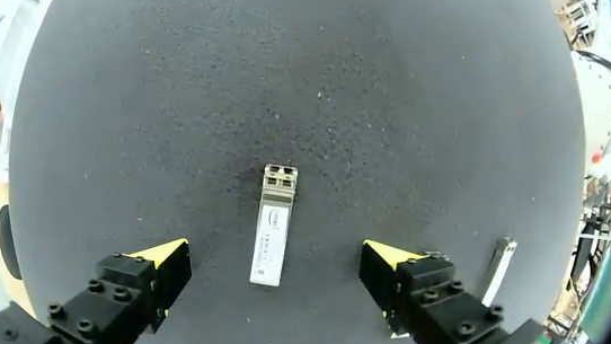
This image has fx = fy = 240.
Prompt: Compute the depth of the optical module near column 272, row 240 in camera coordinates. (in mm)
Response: 103 mm

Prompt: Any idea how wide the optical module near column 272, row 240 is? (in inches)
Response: 0.6 in

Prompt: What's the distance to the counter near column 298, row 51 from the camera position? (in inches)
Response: 4.4 in

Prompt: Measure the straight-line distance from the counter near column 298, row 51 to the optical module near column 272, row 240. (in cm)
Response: 9.2 cm

